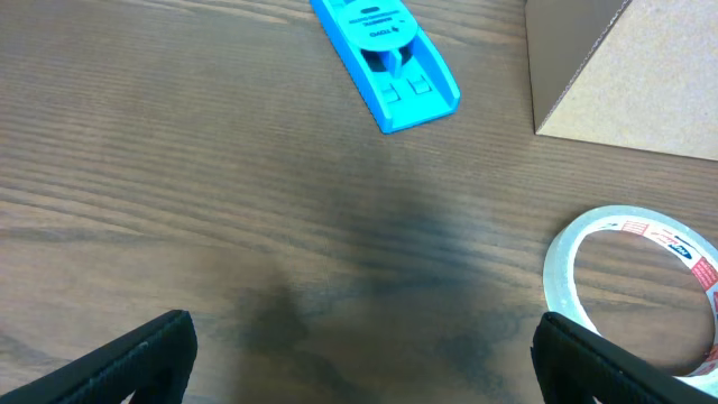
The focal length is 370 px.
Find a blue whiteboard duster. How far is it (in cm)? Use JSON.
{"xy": [385, 48], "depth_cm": 22.6}
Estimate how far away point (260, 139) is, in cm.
21.9
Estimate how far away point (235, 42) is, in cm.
25.9
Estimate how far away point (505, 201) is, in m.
0.205
